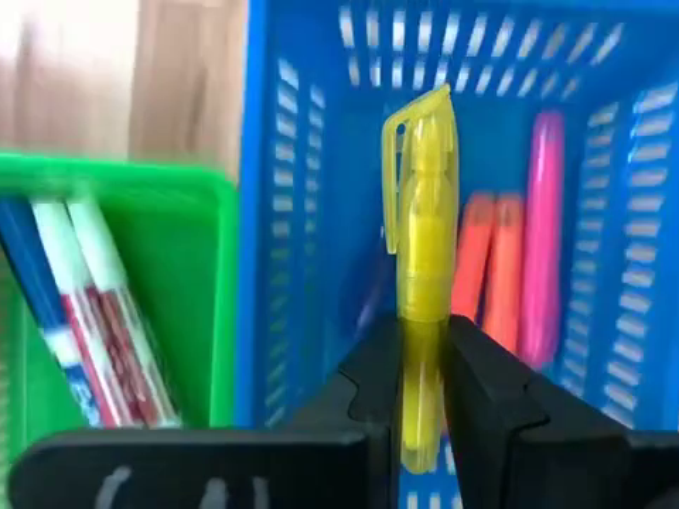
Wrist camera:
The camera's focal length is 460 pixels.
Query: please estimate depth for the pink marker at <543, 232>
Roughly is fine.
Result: About 0.15 m
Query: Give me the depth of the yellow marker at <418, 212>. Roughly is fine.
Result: About 0.09 m
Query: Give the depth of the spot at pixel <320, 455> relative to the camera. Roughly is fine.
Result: About 0.03 m
